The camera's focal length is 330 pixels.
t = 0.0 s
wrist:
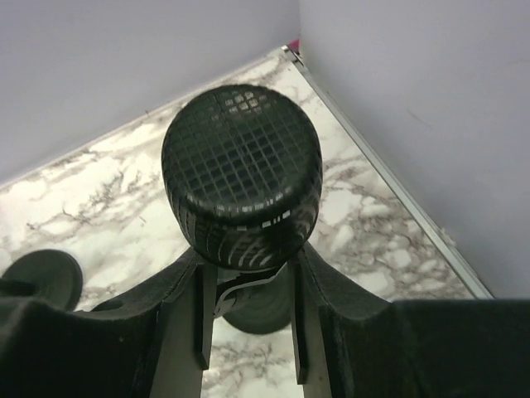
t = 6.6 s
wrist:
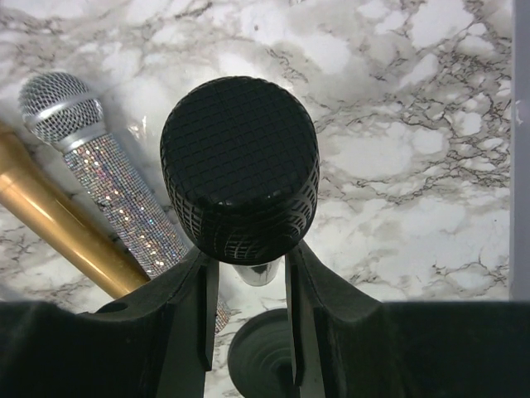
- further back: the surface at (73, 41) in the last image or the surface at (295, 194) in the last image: The surface at (73, 41) in the last image
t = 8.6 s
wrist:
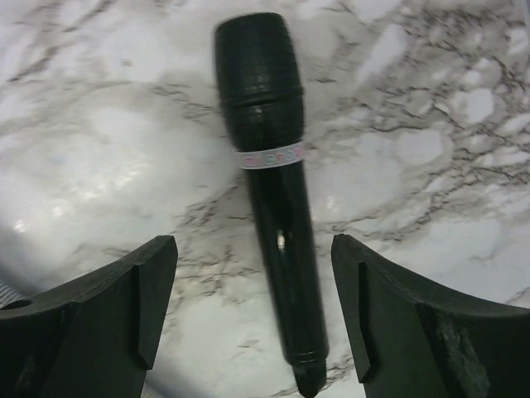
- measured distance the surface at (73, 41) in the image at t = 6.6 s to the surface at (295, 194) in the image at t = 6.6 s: 24.9 cm
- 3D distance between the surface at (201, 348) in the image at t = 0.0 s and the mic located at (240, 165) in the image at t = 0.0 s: 6.0 cm
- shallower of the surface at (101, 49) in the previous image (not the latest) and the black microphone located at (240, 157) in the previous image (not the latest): The black microphone located at (240, 157) in the previous image (not the latest)
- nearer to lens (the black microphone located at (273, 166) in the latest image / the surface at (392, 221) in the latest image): The black microphone located at (273, 166) in the latest image
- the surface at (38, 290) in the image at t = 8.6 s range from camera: 20.4 cm
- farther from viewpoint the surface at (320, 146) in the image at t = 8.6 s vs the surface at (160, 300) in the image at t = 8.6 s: The surface at (320, 146) in the image at t = 8.6 s
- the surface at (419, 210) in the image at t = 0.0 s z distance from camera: 42.0 cm
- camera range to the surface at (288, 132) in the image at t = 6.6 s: 8.8 cm
